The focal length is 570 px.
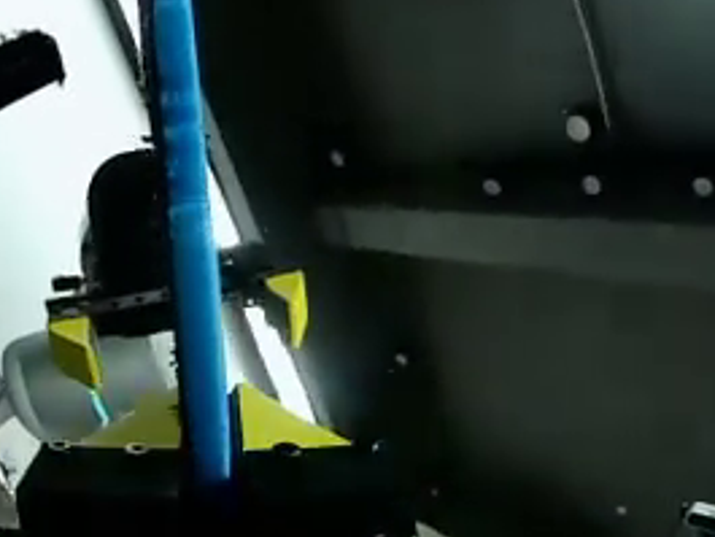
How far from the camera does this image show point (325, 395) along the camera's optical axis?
3799 mm

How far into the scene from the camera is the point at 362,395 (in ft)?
13.20

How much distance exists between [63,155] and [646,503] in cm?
397.8

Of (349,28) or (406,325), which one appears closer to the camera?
(349,28)

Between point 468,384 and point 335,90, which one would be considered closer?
point 335,90

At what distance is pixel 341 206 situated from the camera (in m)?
3.23

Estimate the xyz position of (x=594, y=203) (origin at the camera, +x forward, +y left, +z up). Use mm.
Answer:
(2126, -955, 215)

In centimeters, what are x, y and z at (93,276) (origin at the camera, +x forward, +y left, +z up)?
(31.9, 15.8, -0.8)

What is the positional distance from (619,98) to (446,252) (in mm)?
1122

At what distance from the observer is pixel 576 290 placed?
2.68m

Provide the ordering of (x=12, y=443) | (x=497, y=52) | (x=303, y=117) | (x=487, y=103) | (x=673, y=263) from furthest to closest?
(x=303, y=117)
(x=12, y=443)
(x=487, y=103)
(x=497, y=52)
(x=673, y=263)

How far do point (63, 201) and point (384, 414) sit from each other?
271.2 cm

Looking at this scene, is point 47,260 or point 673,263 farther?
point 47,260

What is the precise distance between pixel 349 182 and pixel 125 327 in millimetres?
3156

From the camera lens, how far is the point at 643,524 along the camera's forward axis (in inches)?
116.42

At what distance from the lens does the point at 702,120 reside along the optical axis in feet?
5.92

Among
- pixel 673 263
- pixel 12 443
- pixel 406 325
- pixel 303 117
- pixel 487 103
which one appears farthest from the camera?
pixel 406 325

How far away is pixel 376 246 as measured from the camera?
3168mm

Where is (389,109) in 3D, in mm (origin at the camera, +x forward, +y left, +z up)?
(2946, -188, 829)

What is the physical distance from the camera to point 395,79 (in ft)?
9.19

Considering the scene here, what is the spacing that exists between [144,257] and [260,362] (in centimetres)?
369.7

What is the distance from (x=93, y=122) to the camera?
9.619 feet

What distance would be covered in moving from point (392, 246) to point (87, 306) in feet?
9.19
